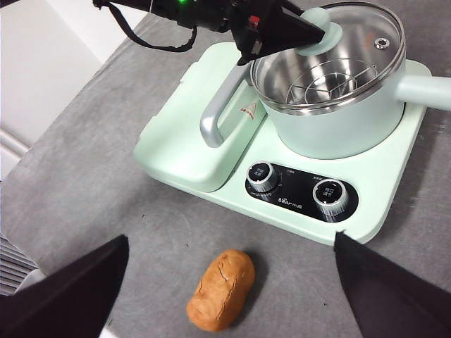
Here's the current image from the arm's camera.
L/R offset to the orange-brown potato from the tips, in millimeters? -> About 12 mm left, I think.
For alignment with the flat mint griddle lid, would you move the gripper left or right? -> The answer is left.
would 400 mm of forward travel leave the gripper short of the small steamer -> No
